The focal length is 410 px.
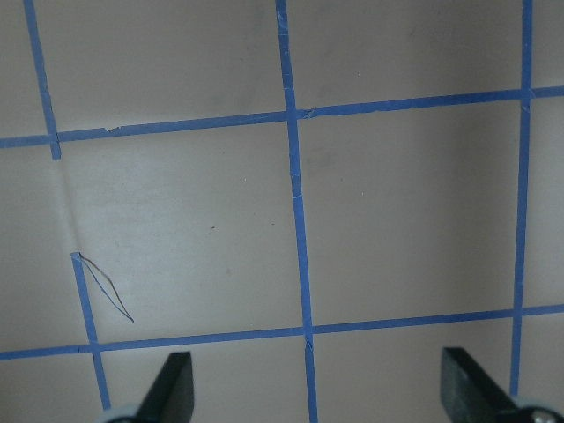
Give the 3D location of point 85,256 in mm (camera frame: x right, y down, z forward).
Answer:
(-218, 49, 449)

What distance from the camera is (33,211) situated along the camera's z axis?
43.8 cm

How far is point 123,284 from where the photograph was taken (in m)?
0.456

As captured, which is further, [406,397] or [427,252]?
[406,397]

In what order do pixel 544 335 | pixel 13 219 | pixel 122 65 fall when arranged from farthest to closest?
pixel 544 335
pixel 13 219
pixel 122 65

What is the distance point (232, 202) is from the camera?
43.7 cm

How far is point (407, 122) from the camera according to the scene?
1.378 feet

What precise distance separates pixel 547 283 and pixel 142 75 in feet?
1.609

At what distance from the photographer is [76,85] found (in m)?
0.411

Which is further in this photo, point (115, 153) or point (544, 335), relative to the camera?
point (544, 335)

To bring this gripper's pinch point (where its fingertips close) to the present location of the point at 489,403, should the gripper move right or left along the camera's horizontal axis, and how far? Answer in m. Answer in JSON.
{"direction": "right", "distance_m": 0.044}

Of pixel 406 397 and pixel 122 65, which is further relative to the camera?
pixel 406 397

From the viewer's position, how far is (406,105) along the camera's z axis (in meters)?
0.416

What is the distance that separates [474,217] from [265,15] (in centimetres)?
30.1

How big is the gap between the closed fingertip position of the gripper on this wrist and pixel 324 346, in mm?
330

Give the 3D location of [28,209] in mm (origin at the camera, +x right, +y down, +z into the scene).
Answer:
(-273, -2, 437)

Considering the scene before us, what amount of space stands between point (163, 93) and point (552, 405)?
1.887 ft

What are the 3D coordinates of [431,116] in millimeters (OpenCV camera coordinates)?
(151, -97, 419)

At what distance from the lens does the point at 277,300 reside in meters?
0.461

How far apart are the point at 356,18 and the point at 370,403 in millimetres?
428

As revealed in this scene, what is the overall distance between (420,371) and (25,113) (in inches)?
20.37

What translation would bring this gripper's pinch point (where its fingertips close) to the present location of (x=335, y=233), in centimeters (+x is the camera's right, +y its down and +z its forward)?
(4.4, -3.4, 28.5)

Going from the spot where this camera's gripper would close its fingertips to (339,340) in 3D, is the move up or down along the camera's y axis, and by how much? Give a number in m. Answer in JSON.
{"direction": "down", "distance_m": 0.091}

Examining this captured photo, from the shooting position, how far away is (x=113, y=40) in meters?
0.402

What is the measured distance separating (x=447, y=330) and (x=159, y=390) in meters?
0.426

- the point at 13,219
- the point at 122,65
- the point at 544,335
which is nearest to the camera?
the point at 122,65

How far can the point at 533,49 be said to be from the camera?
40.5 centimetres
